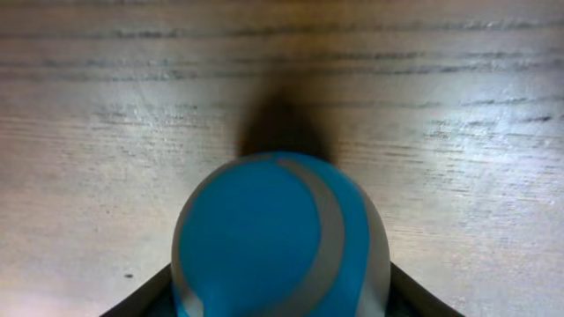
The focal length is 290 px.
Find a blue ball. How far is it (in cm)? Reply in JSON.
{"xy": [280, 252], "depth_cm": 6.4}
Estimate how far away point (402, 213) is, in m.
0.11
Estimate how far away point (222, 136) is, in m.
0.09
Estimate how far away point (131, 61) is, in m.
0.08
